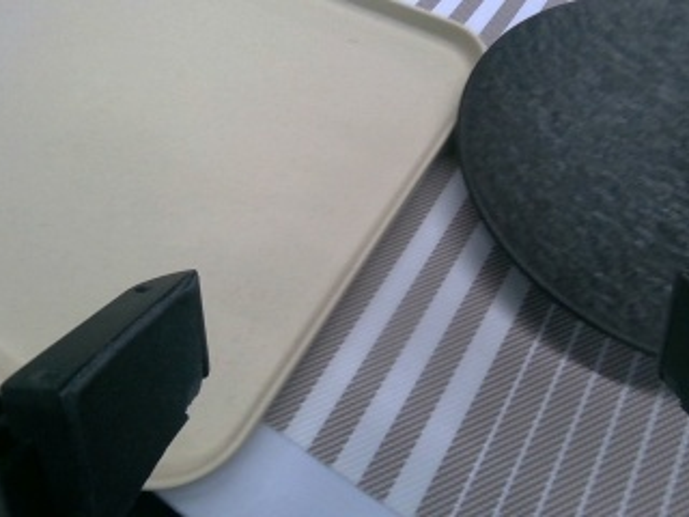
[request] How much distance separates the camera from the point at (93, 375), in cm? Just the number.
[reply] 6.3
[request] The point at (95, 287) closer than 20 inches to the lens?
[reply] yes
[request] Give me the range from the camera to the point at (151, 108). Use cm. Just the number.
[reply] 26.3
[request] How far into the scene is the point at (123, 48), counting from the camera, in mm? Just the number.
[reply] 286
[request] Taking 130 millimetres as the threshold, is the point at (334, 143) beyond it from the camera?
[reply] yes
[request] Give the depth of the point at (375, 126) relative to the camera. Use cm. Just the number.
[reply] 24.6
